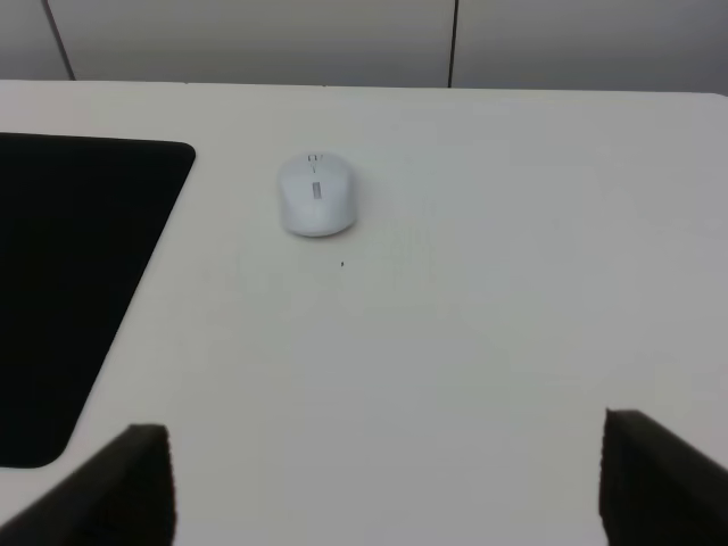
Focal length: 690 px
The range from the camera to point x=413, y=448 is 0.389 meters.
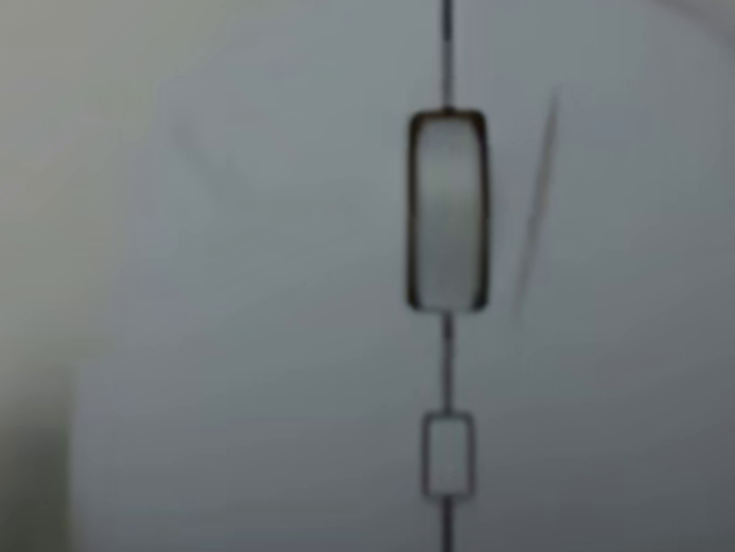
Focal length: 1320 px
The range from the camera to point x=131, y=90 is 0.126 meters.
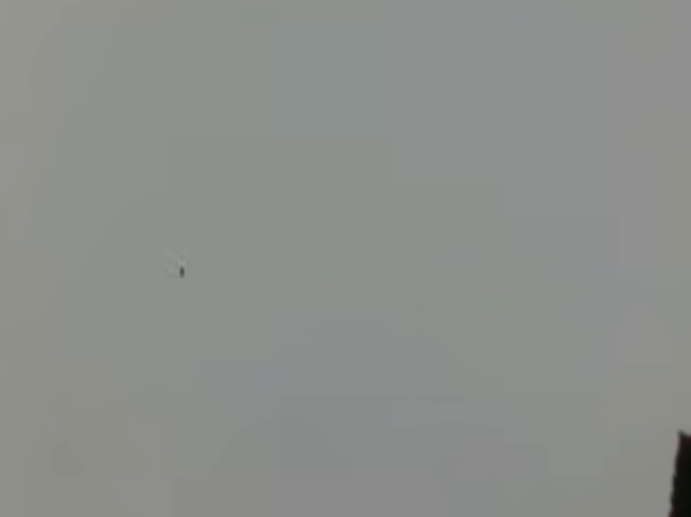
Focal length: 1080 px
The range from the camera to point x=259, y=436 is 0.414 meters.
